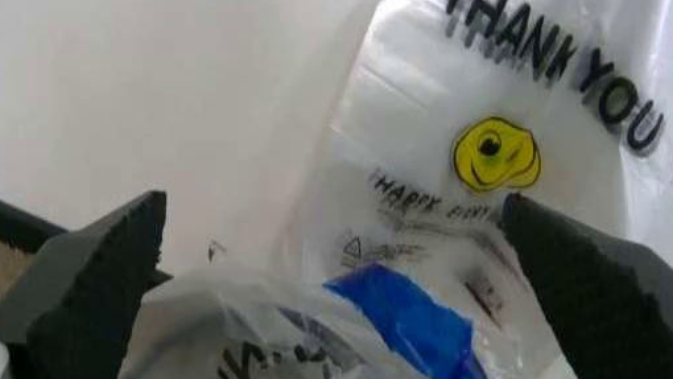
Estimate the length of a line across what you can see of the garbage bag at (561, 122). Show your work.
Physical span ≈ 27.5 cm
Edge pixels: (371, 21), (669, 180)
Span in the image = √((669 − 371)² + (180 − 21)²) = 338 px
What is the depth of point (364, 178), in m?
0.390
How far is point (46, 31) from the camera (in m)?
0.389
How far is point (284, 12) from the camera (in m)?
0.371
